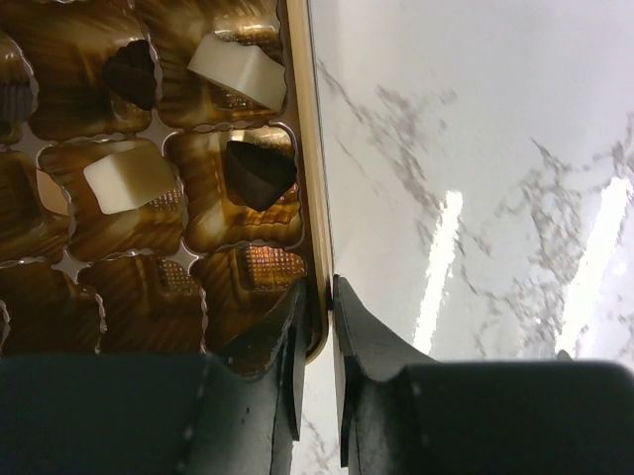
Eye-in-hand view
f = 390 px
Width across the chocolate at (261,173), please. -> 0.029 metres
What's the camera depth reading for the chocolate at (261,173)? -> 0.161 metres
